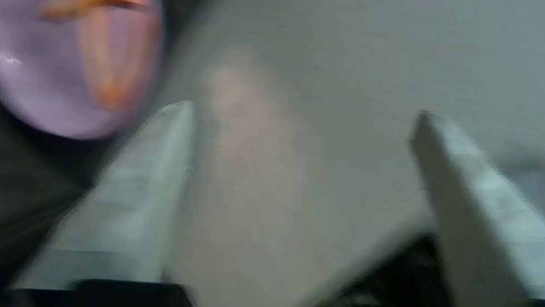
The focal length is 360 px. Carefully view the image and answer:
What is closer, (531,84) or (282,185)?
(531,84)

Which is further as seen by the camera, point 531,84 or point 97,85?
point 97,85

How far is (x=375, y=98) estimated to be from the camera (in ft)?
0.938

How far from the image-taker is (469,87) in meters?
0.261

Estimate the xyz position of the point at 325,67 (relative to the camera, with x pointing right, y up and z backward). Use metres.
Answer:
(0.044, 0.071, -0.291)

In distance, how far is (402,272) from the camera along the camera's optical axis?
0.322 m

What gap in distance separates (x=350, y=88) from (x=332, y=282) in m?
0.184

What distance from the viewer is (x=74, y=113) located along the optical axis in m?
0.343

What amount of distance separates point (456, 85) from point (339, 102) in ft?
0.288

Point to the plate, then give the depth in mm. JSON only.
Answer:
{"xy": [58, 34], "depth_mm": 315}

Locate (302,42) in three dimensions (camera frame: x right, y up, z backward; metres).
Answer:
(0.025, 0.091, -0.292)

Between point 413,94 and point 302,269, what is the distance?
0.193m

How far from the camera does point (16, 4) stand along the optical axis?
31.4 centimetres

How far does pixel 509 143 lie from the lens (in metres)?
0.264

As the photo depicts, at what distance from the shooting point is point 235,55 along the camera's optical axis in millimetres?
315

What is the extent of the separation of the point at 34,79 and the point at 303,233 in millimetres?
294

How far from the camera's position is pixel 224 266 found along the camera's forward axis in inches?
15.19
